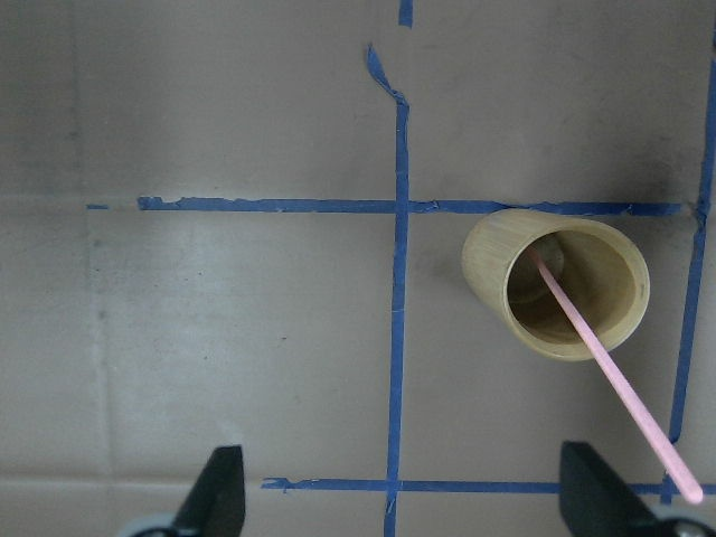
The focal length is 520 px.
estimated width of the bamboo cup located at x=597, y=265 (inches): 3
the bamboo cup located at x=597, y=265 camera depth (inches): 14
